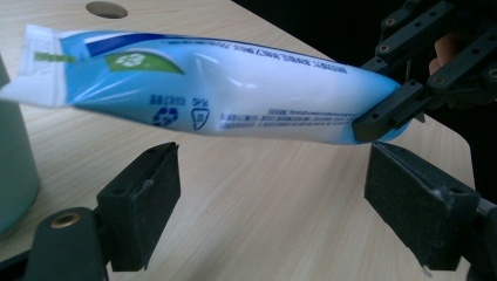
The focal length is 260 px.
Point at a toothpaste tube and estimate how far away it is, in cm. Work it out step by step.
Position in the image: (204, 86)
Opposite edges: (194, 133), (205, 38)
Size in pixels = √((205 − 194)² + (133 − 38)²) = 96 px
True size ≈ 3.4 cm
Distance = focal length × true size ÷ size in pixels = 260 × 3.4 ÷ 96 = 9.2 cm
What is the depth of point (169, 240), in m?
0.167
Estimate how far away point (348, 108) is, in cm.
12.7
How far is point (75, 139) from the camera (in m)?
0.196
